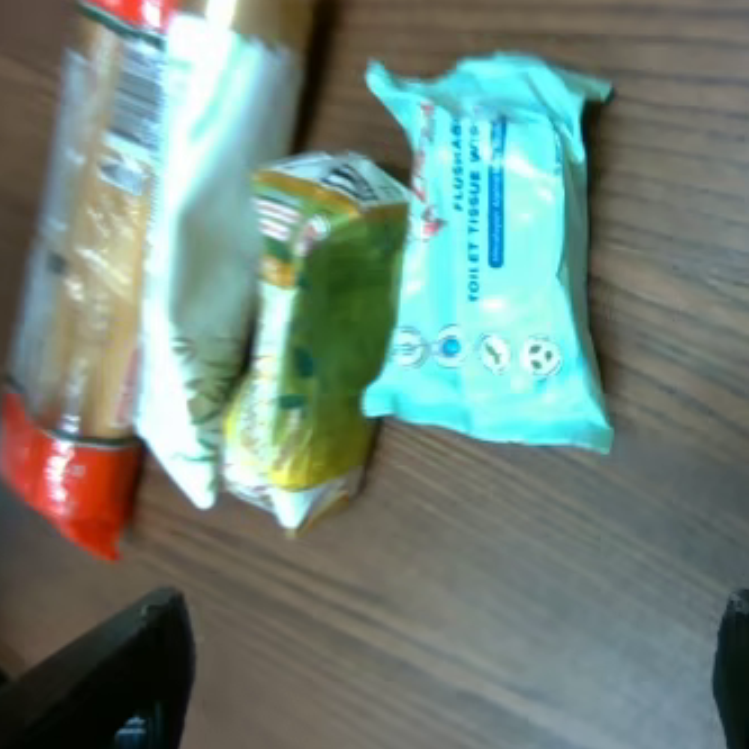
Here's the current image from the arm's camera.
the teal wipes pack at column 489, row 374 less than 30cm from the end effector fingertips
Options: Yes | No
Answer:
Yes
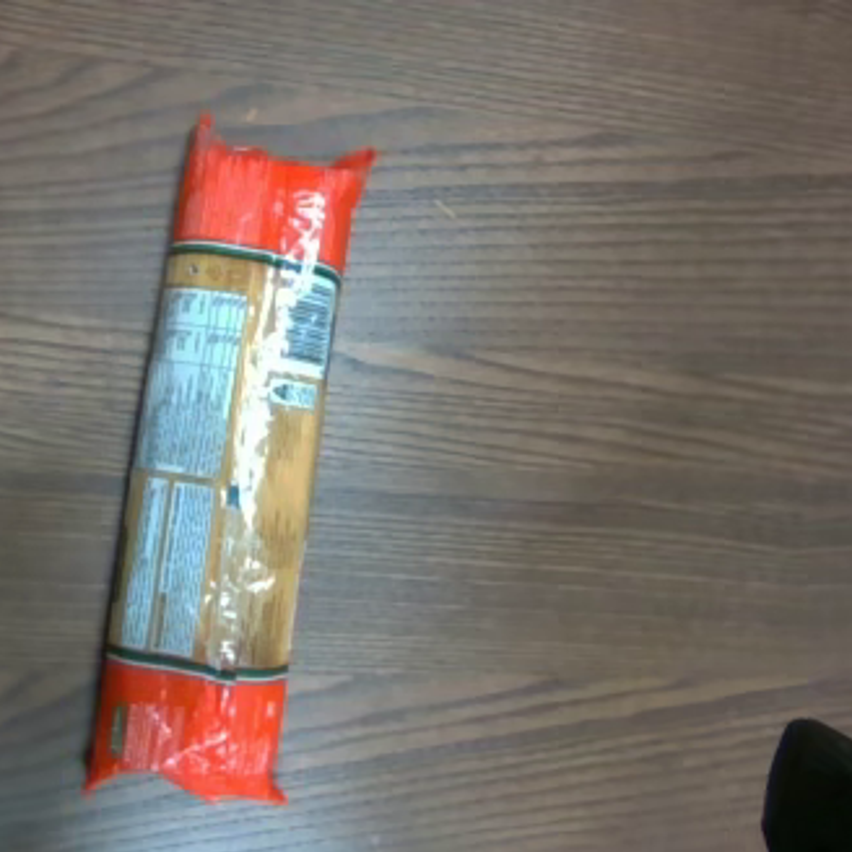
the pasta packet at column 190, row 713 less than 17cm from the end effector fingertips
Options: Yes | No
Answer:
No
